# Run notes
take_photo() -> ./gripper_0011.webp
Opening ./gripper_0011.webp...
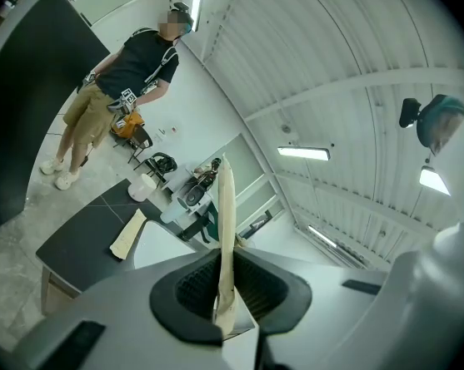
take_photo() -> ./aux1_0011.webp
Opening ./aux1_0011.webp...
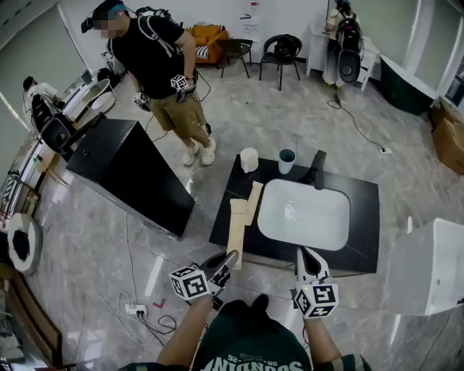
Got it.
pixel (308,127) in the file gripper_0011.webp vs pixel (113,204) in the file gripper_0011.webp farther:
pixel (308,127) in the file gripper_0011.webp
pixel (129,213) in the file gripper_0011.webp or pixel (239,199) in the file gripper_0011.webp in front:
pixel (129,213) in the file gripper_0011.webp
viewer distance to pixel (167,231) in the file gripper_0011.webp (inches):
19
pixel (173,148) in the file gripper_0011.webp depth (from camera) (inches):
109
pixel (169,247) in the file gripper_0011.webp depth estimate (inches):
17
